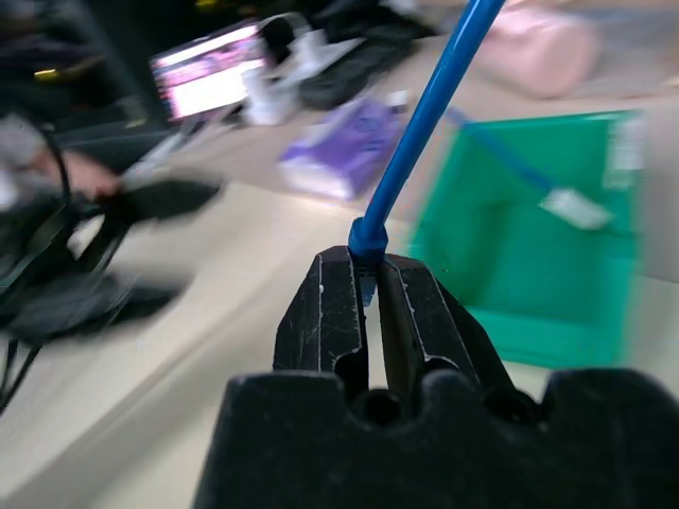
Operator: Length of the straight line joining the spot at pixel column 72, row 419 and the spot at pixel column 446, row 49 (centimeters)? Just the number.
Robot: 44.0
Operator: Between the spot at pixel column 631, row 188 and the spot at pixel column 458, row 28, what's the distance (centimeters)? Just the number.
Robot: 21.4
Operator: What's the spatial distance between the spot at pixel column 552, row 381 and the spot at pixel column 573, row 360 (centimeters)? Just the number.
Robot: 18.7
Operator: Which object lies further away from the lens, the spot at pixel column 552, row 381 or the spot at pixel column 573, row 360?
Robot: spot at pixel column 573, row 360
Operator: What's the camera depth reading for the spot at pixel column 524, row 396 (centimeters)? Just the number.
Robot: 6.1
Operator: Going by depth from the camera, is the spot at pixel column 458, row 28 the nearer one relative to the spot at pixel column 631, row 188? (Y/N)
Robot: Y
Operator: Less than 10 cm between the lens and the spot at pixel column 446, row 49? (Y/N)
Robot: Y
Operator: Need depth of the spot at pixel column 72, row 419 from the camera. Give it in centimeters. Just the number.
Robot: 37.9
